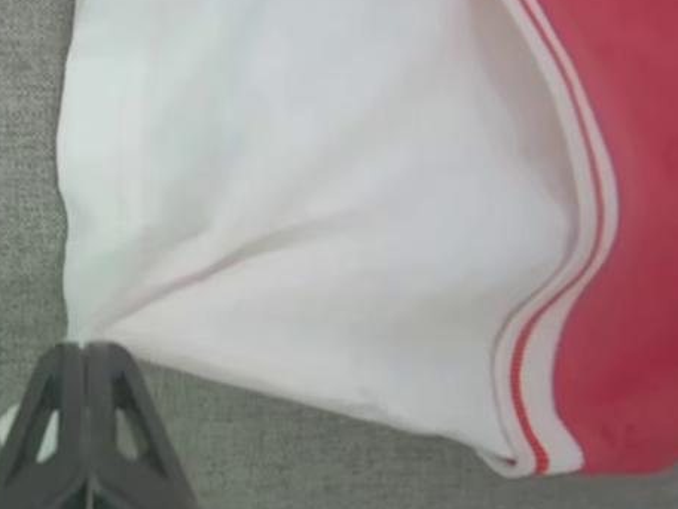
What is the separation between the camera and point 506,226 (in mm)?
182

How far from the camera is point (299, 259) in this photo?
0.526ft

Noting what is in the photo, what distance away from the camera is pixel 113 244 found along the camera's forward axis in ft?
0.469

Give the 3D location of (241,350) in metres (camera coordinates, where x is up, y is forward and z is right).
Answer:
(-0.020, 0.155, -0.020)

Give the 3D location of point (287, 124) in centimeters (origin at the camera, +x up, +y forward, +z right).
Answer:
(2.8, 16.2, -1.1)

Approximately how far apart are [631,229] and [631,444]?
1.94 inches

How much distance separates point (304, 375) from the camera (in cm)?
16.1

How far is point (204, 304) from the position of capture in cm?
15.1

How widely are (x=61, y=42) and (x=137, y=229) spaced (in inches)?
1.84

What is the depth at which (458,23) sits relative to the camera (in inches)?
7.34

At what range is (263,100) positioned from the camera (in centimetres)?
16.1

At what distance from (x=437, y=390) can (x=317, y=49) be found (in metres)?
0.080

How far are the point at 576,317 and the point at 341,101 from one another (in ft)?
0.242

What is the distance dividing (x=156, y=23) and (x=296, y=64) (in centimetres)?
3.2

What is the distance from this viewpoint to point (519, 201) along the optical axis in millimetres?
185

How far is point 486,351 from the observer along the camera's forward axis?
0.594ft

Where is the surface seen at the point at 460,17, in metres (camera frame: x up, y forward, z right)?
(0.056, 0.187, 0.027)
